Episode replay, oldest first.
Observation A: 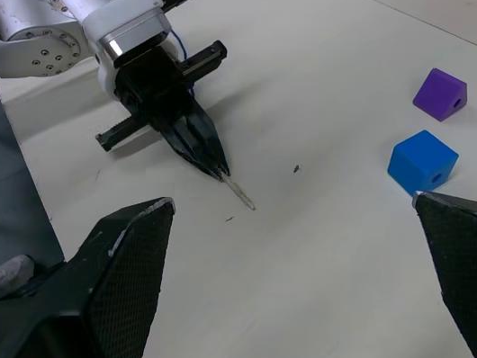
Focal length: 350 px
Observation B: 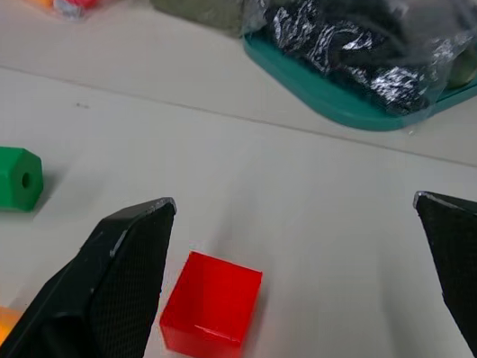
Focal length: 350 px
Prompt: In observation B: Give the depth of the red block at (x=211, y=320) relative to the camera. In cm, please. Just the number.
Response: 11.7

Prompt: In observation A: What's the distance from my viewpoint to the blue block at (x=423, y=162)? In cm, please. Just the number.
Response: 22.2

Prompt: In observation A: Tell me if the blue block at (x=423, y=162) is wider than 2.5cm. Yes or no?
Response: Yes

